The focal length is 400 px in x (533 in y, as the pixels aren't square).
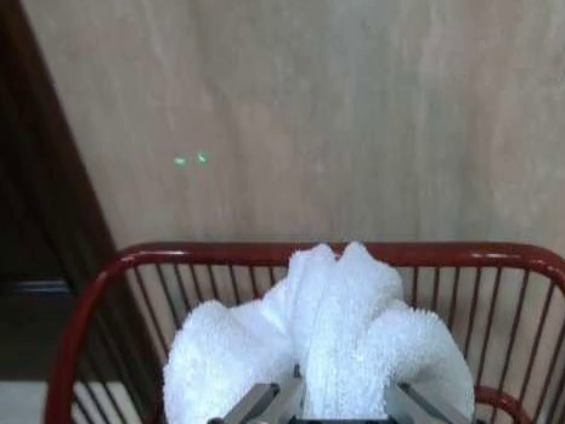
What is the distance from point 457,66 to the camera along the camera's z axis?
0.929ft

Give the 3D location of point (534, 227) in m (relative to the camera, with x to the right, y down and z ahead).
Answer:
(0.220, 0.010, 0.326)

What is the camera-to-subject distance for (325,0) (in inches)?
10.97

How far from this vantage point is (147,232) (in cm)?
40.2

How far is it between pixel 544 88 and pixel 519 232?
0.10m

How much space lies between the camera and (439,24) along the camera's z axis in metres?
0.27

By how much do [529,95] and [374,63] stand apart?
0.382 ft

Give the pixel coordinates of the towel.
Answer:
(334, 324)

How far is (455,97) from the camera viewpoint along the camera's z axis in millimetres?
292

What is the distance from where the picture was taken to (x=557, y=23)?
0.850ft

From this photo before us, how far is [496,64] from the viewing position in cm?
27.8

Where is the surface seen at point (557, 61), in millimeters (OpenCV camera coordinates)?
(196, -81, 269)

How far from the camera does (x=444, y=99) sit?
0.29m
